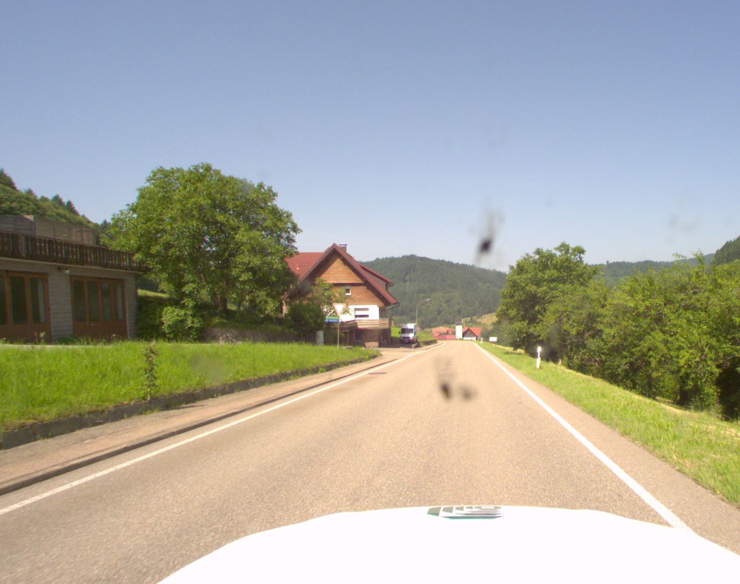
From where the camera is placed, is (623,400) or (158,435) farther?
(623,400)

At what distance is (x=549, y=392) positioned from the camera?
11075 mm

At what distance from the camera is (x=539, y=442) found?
587 cm

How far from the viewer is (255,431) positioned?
26.1 feet

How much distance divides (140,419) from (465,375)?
11.1 m

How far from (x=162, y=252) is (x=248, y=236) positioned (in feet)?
16.3

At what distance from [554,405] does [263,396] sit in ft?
23.7

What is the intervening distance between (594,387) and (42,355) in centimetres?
1234

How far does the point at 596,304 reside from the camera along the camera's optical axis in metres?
21.8

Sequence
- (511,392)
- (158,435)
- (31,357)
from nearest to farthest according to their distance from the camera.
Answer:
(158,435), (31,357), (511,392)

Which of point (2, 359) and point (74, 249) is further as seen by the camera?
point (74, 249)

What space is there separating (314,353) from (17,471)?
15.9 meters

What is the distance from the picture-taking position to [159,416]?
9396 millimetres

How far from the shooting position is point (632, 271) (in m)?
14.3

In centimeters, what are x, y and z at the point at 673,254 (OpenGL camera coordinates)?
(1036, 134, -1404)

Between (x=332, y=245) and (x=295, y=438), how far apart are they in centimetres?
4670

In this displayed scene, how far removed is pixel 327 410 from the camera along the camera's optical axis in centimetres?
973

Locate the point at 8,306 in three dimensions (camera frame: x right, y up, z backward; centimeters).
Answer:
(-1604, -82, -2449)

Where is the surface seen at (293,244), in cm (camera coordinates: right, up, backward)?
(-546, 348, -3754)

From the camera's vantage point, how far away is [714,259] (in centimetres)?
1340

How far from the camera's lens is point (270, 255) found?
33.1 metres

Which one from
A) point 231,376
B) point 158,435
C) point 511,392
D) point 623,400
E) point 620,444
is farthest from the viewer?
point 231,376

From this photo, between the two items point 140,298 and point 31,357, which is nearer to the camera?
point 31,357
